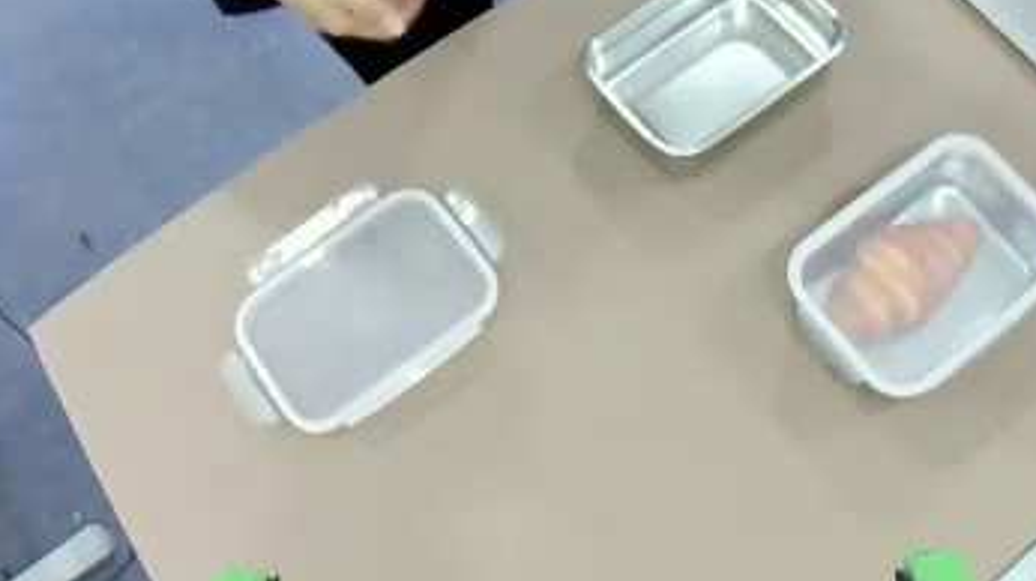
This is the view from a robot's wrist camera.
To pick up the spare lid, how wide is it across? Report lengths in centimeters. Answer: 20 centimeters.
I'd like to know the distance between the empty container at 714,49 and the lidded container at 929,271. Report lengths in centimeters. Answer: 25 centimeters.
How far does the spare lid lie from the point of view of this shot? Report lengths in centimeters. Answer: 80 centimeters.
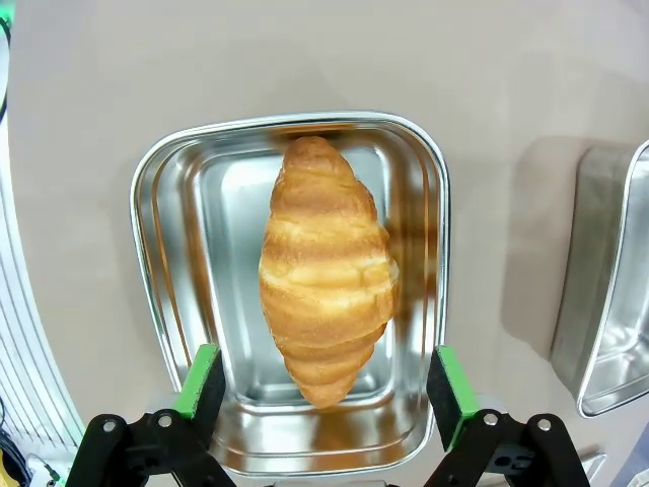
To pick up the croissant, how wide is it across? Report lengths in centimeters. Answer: 6 centimeters.
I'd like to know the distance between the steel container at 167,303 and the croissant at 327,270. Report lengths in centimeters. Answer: 7 centimeters.
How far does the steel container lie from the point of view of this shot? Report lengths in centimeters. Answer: 16 centimeters.
